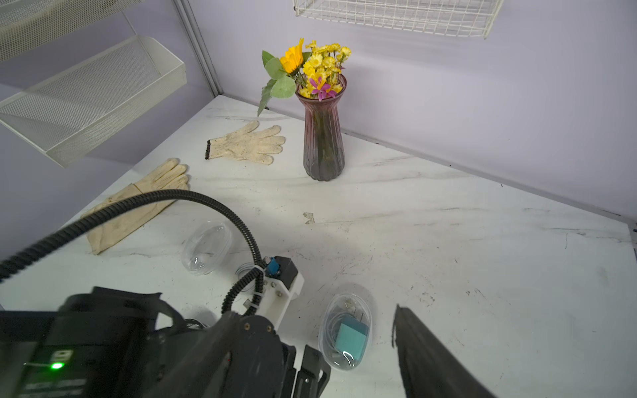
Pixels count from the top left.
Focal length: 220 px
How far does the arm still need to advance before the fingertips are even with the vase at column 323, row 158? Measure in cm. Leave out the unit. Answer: 42.6
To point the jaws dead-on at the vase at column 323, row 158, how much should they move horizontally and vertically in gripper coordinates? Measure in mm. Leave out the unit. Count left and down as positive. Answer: (-18, 71)
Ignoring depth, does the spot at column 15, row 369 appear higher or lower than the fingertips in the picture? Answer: lower
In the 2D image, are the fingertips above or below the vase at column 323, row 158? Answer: below
